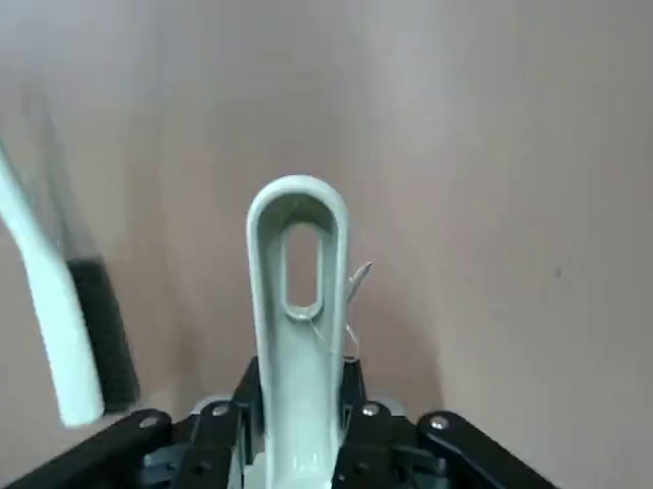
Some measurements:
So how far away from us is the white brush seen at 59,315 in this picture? Roughly 0.331 m.
